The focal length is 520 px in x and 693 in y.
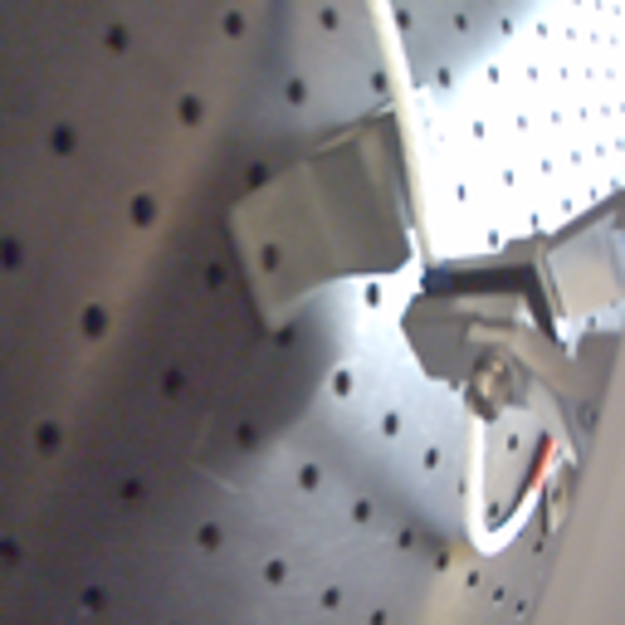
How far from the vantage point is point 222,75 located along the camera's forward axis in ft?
0.444

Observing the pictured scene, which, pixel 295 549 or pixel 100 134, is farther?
pixel 295 549

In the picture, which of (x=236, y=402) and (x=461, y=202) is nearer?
(x=236, y=402)

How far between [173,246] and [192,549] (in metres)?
0.062

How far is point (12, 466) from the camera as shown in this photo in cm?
10.7

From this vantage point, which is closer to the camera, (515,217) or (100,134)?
(100,134)

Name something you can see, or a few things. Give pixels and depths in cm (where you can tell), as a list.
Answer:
- cable (402, 100)
- fixture (319, 207): 14.9 cm

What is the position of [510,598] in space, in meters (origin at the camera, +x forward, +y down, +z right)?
(0.223, 0.103, 0.094)

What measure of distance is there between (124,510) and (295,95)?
0.346 ft

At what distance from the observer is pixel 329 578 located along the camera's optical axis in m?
0.161

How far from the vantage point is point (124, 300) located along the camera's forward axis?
12.3 cm

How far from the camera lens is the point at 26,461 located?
0.109m

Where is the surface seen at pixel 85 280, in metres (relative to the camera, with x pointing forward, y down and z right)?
(0.117, -0.007, -0.057)

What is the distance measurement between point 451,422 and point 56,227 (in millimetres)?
147

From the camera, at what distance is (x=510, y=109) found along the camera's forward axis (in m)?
0.211

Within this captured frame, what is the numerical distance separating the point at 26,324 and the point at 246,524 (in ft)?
0.243

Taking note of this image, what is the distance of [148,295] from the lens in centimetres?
12.6

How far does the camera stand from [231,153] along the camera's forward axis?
138mm
